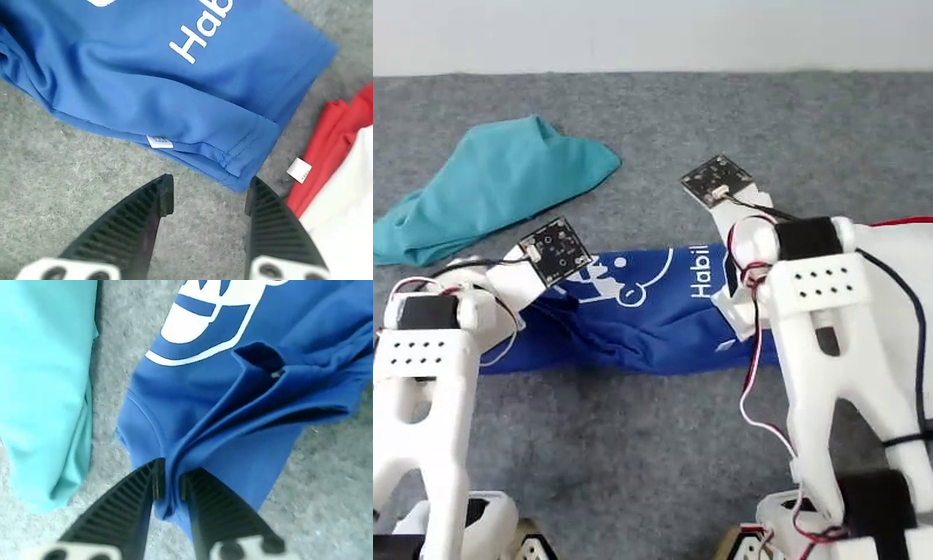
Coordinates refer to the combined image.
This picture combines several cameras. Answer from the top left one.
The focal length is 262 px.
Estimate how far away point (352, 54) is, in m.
0.191
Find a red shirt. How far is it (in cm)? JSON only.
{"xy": [332, 145], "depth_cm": 18.6}
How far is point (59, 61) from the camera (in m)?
0.165
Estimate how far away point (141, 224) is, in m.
0.096
